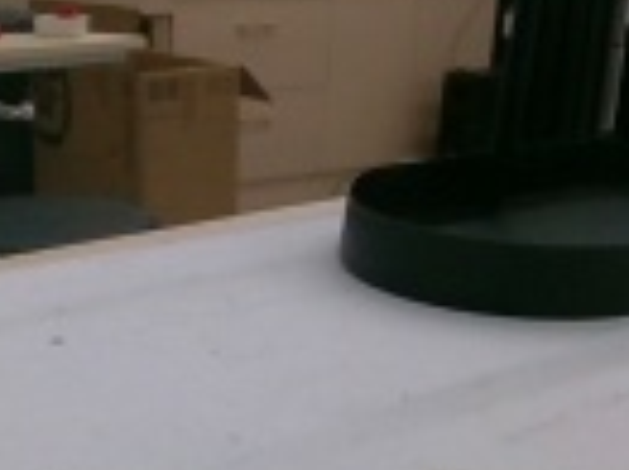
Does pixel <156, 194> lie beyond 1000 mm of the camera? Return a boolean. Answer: true
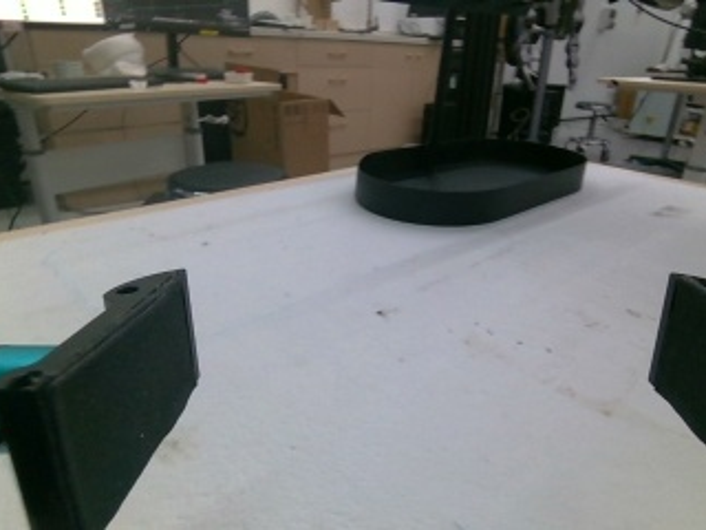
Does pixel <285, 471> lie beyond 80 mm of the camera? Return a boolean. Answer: true
